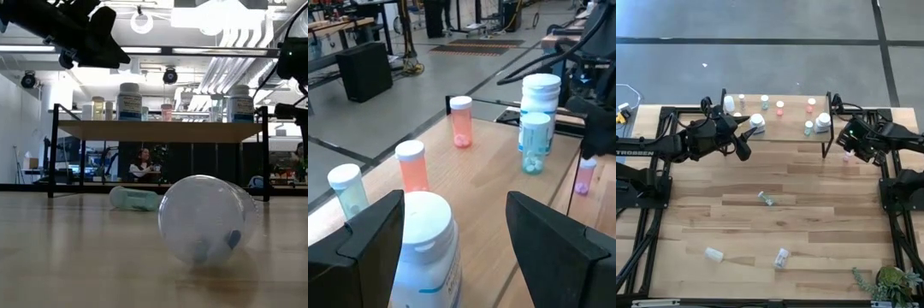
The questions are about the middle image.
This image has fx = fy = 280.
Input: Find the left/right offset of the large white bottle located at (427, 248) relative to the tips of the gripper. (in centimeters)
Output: It comes to 1.4 centimeters to the left.
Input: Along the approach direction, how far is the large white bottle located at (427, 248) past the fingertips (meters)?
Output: Around 0.013 meters forward.
